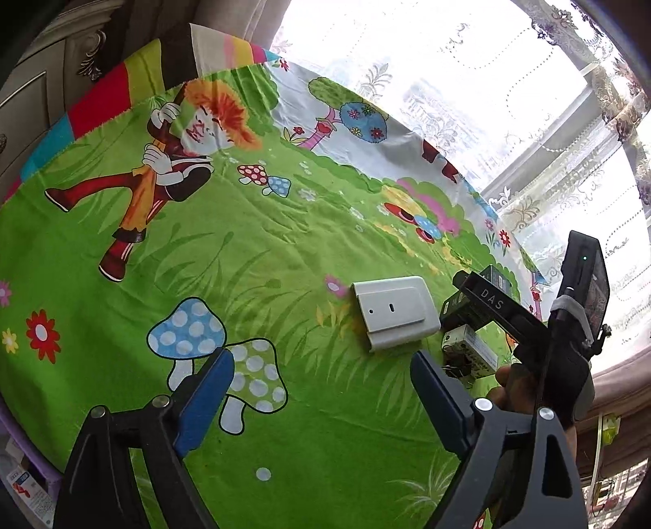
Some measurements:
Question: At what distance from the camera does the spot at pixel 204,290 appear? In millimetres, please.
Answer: I'd estimate 168 mm.

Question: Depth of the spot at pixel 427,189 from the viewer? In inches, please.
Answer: 16.2 in or so.

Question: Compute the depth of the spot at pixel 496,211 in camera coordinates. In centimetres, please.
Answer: 48.3 cm from the camera.

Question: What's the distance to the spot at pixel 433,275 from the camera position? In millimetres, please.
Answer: About 303 mm from the camera.

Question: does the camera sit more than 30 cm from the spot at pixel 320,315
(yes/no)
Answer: No.

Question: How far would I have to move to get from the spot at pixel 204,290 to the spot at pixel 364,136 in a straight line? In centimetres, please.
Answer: The distance is about 38.7 cm.

